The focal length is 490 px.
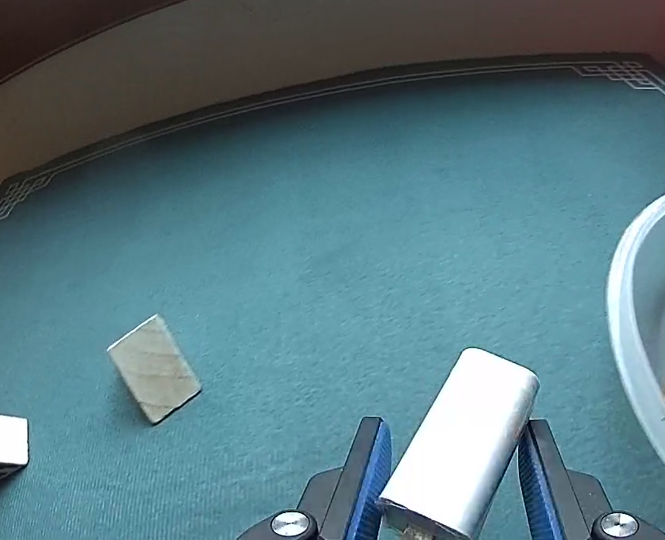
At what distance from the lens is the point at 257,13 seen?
418 millimetres

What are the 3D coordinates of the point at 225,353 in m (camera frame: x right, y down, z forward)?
(-0.054, 0.040, 0.236)

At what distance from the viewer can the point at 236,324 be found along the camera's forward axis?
248 mm

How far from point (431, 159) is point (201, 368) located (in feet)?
0.66

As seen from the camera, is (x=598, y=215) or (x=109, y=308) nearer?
(x=598, y=215)

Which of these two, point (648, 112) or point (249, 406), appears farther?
point (648, 112)

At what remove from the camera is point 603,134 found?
0.31m

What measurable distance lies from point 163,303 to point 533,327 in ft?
0.67

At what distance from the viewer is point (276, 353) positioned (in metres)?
0.23

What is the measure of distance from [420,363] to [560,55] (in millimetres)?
401

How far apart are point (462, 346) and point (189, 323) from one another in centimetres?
14.4

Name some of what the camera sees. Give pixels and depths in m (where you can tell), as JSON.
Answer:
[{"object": "green counter", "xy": [324, 245], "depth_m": 0.279}, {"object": "wooden block", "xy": [154, 368], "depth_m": 0.217}, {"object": "clear bowl", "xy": [616, 292]}, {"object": "white charger", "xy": [460, 456], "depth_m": 0.091}]

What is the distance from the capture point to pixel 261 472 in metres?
0.18

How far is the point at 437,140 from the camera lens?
340 millimetres

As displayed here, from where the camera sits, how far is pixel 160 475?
0.19 metres

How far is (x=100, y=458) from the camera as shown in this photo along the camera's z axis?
20.5 cm

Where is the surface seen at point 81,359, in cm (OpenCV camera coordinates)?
(-15.1, 4.8, 25.7)

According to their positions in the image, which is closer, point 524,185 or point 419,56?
point 524,185
